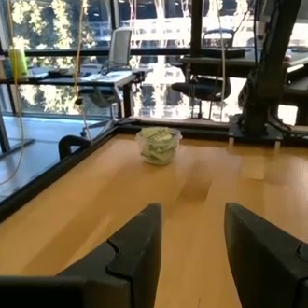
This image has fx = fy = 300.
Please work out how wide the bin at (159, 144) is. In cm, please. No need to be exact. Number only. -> 8
